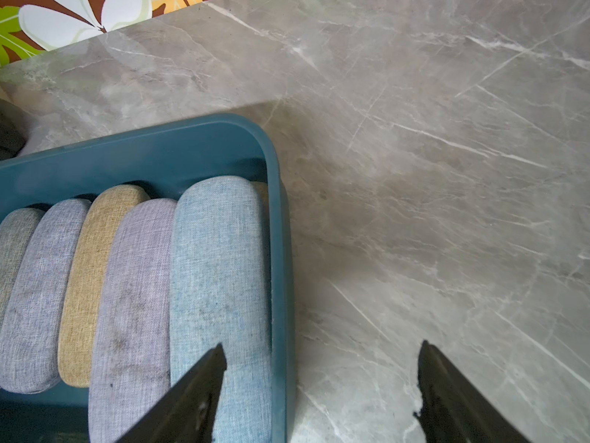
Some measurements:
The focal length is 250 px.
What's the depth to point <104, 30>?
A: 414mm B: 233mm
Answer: A: 414mm
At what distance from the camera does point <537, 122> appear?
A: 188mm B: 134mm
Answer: A: 188mm
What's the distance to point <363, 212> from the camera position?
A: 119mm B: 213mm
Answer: B: 213mm
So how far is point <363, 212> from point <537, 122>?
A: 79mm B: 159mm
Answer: B: 159mm
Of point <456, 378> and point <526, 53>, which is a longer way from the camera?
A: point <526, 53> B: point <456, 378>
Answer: A: point <526, 53>
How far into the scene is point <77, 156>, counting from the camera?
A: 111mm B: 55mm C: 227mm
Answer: C: 227mm
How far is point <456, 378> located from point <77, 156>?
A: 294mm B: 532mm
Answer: A: 294mm
